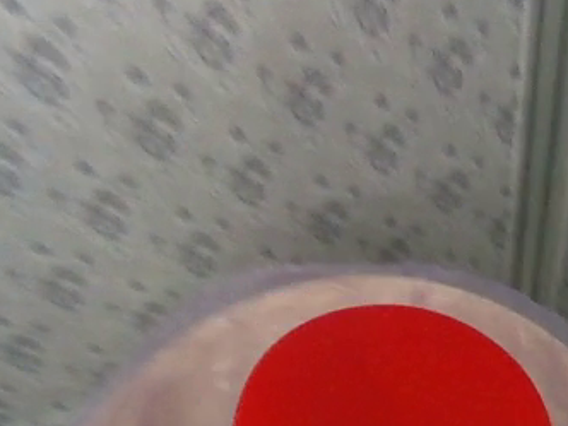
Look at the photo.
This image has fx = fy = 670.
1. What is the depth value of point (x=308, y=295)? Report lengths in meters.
0.374 meters
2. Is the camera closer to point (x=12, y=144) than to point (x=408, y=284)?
No
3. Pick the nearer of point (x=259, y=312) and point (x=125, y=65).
Point (x=259, y=312)
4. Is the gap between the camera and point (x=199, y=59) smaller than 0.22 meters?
No
